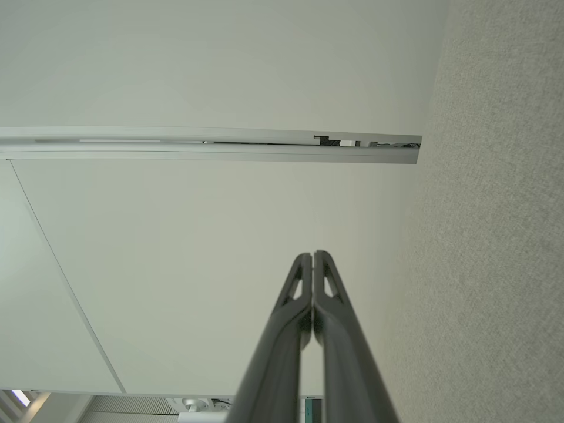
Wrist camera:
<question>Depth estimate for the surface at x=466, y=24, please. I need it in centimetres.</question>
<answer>25.5</answer>
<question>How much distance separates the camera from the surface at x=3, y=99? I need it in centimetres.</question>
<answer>72.3</answer>
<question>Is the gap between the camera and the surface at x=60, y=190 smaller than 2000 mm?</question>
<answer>Yes.</answer>
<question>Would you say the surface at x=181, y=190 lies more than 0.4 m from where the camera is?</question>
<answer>Yes.</answer>
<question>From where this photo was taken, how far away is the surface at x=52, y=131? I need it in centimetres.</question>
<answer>74.4</answer>
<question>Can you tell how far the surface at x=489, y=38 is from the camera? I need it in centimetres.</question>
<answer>21.3</answer>
